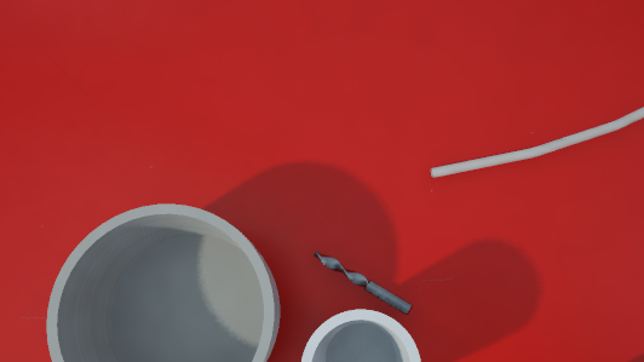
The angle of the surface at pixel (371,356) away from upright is 90 deg.
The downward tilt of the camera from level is 75 deg.
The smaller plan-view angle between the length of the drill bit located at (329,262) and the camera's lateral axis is 32 deg.
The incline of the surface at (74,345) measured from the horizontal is 86 deg.
